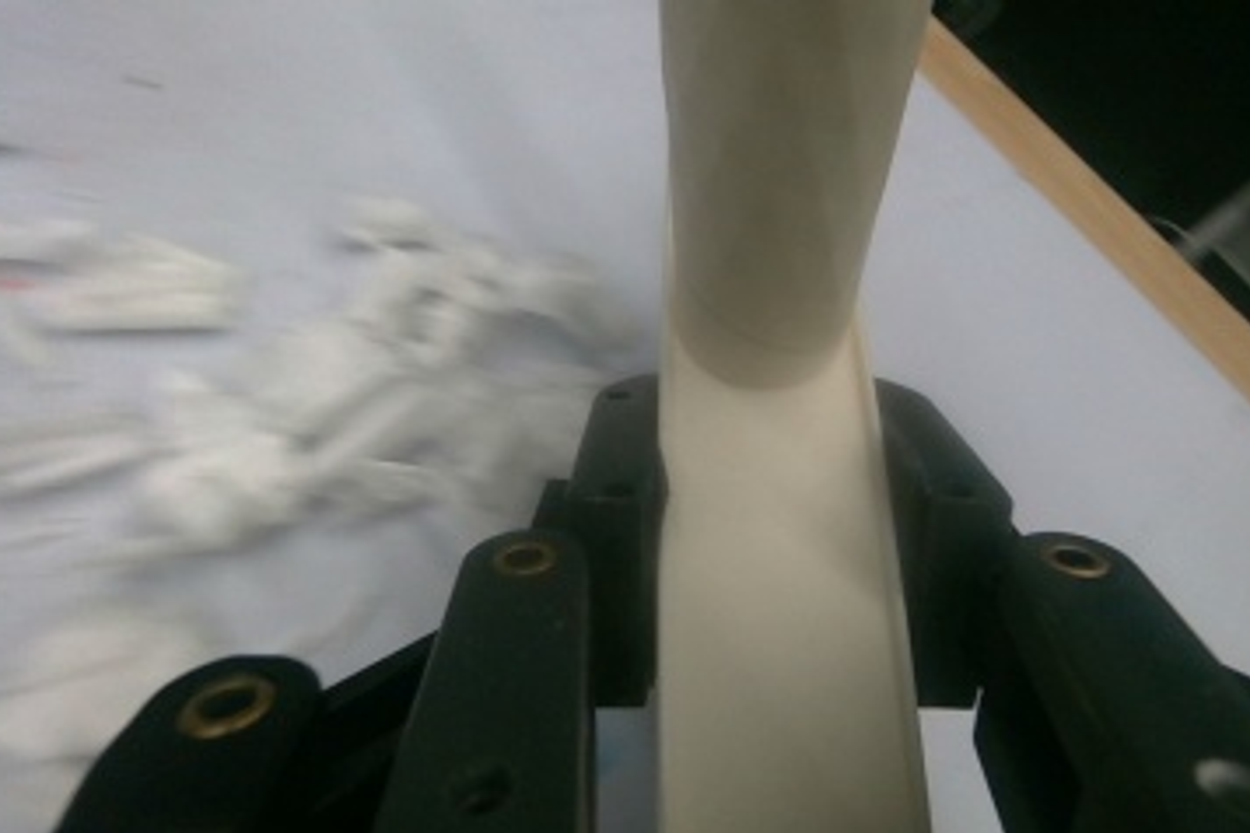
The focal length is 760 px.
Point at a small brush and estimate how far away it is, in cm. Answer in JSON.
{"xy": [786, 351], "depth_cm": 9.8}
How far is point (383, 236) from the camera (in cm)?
17.7
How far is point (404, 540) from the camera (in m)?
0.143
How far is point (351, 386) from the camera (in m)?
0.155
